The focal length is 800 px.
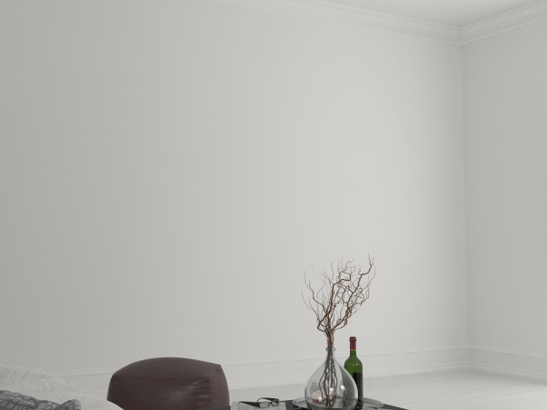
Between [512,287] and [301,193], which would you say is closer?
[301,193]

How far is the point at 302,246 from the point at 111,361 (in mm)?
1769

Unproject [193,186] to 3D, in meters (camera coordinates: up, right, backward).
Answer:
(0.14, -0.58, -5.84)

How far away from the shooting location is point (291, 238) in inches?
247

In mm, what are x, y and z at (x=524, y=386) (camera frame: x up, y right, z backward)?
(-1364, 1877, -6206)

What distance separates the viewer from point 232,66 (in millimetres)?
6081

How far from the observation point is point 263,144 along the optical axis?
6.19 metres

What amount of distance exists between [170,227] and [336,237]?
4.85ft

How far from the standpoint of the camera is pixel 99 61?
5498 mm

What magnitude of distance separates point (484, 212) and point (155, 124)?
3.07 meters

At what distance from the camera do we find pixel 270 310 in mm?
6139

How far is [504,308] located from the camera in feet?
22.6

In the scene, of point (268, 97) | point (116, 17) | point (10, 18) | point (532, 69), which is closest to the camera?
point (10, 18)

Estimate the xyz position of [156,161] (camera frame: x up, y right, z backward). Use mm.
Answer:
(315, -836, -5696)

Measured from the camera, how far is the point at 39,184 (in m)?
5.23

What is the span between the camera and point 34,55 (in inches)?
207

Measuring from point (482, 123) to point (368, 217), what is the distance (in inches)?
55.0

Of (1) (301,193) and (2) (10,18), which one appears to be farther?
(1) (301,193)

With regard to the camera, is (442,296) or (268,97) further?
(442,296)

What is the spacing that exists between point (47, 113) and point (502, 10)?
3.89 meters

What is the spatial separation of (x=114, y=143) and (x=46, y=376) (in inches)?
109

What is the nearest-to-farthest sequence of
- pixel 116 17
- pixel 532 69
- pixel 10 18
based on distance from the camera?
pixel 10 18, pixel 116 17, pixel 532 69

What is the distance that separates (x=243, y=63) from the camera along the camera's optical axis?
6134 mm
